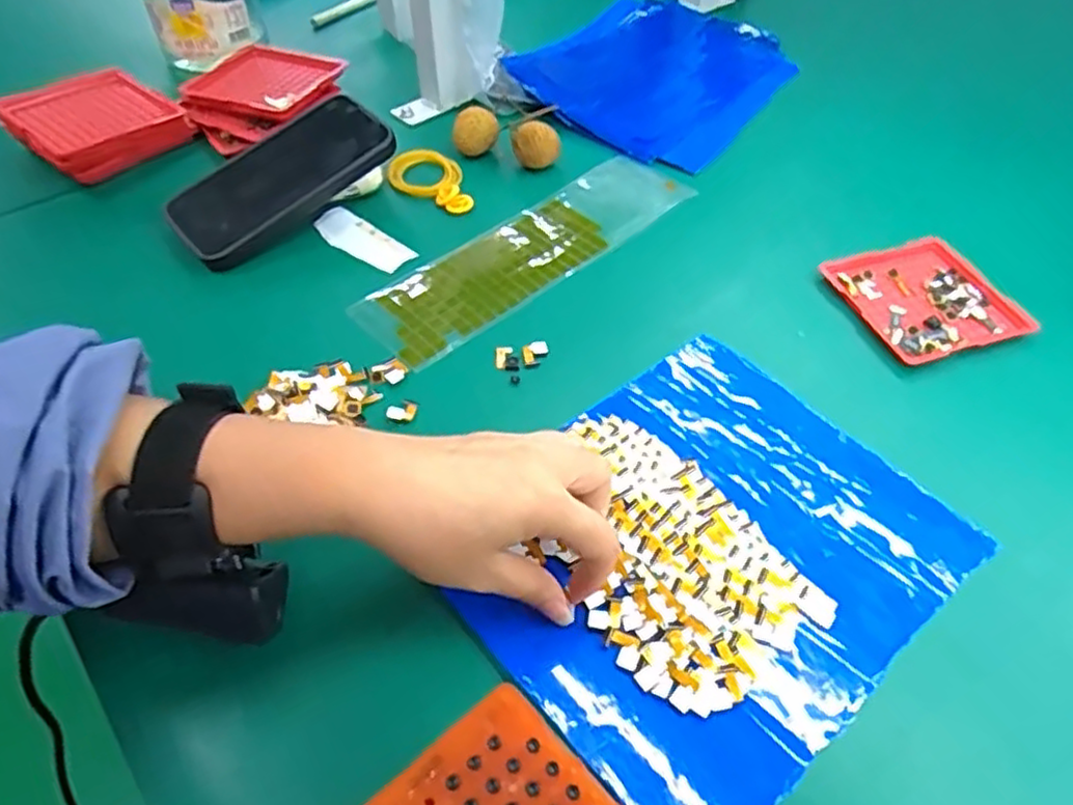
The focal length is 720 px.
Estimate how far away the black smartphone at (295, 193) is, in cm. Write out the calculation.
Opposite edges: (185, 245), (380, 119)
Actual size across the view ≈ 16.3 cm
Size in pixels = sqrt((380 - 185)^2 + (245 - 119)^2) = 232 px
Distance = focal length * actual size / size in pixels = 720 * 16.3 / 232 = 50.6 cm
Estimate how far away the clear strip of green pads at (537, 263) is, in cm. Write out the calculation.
Opposite edges: (378, 342), (665, 177)
Actual size across the view ≈ 23.4 cm
Size in pixels = sqrt((665 - 378)^2 + (342 - 177)^2) = 331 px
Distance = focal length * actual size / size in pixels = 720 * 23.4 / 331 = 50.9 cm
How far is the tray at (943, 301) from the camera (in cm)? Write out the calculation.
Opposite edges: (819, 265), (1039, 328)
Actual size across the view ≈ 15.2 cm
Size in pixels = sqrt((1039 - 819)^2 + (328 - 265)^2) = 229 px
Distance = focal length * actual size / size in pixels = 720 * 15.2 / 229 = 47.8 cm
